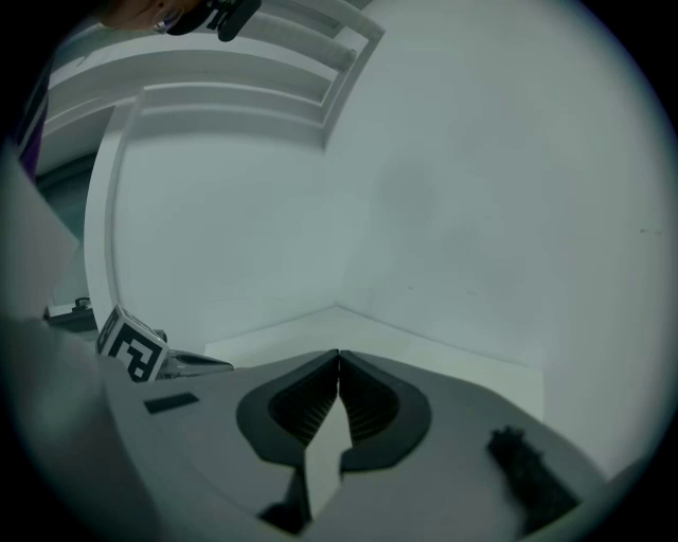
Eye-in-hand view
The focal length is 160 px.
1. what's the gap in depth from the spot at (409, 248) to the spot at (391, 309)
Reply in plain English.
Looks like 84 millimetres.
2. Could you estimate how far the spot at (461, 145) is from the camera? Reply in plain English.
I'd estimate 281 millimetres.
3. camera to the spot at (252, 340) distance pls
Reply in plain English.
It's roughly 517 millimetres from the lens.
